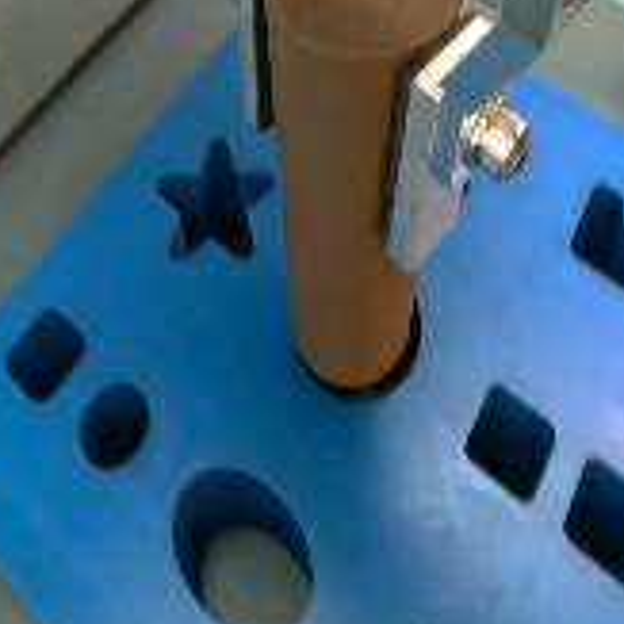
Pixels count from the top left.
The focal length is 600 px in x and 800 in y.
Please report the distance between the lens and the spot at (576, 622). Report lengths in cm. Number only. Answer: 16.7
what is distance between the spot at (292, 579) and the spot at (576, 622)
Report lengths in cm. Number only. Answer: 9.7
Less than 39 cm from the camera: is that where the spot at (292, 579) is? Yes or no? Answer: Yes.
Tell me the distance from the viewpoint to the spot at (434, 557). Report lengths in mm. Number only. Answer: 174
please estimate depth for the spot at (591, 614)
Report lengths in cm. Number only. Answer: 16.7
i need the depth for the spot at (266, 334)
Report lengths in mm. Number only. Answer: 202
